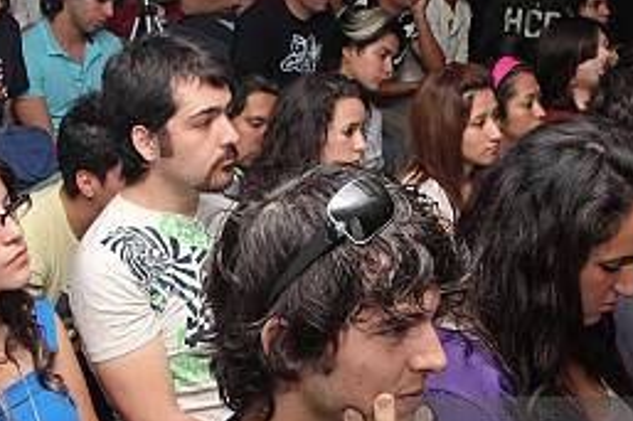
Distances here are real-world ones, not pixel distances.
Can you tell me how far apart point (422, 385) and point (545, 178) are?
0.58 metres

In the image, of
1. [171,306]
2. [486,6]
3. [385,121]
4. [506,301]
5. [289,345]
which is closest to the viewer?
[289,345]

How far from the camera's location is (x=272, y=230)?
1205mm

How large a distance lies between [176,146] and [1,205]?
505 millimetres

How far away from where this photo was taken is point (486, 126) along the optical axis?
317 cm

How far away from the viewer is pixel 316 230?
1.18 m

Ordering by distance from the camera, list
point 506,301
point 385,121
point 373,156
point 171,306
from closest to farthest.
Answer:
point 506,301 < point 171,306 < point 373,156 < point 385,121

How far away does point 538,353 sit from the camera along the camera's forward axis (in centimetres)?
163

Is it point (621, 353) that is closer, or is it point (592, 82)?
point (621, 353)

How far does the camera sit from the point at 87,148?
2.57 meters

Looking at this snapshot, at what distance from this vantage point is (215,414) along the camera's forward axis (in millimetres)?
2141

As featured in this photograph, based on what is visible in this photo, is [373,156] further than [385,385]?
Yes

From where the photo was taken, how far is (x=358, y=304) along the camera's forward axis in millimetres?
1147

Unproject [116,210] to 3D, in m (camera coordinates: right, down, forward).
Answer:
(-0.38, 0.00, 2.23)

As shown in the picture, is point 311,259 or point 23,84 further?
point 23,84

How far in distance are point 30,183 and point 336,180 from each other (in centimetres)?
221

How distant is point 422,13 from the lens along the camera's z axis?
5.33 m

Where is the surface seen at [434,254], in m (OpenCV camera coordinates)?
(0.12, 0.05, 1.22)

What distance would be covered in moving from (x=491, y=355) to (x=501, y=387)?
6 cm

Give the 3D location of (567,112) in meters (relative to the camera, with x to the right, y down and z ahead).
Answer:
(0.77, -0.30, 3.68)

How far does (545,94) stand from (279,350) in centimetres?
273

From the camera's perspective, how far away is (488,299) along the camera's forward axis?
1657mm

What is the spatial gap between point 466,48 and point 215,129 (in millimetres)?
3583
